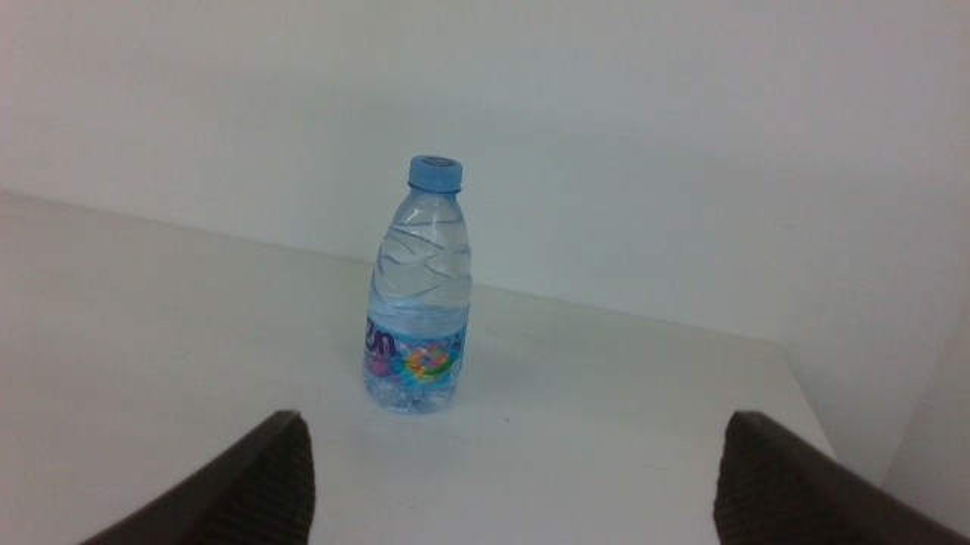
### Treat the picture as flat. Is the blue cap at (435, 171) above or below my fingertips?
above

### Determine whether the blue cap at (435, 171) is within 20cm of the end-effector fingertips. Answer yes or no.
no

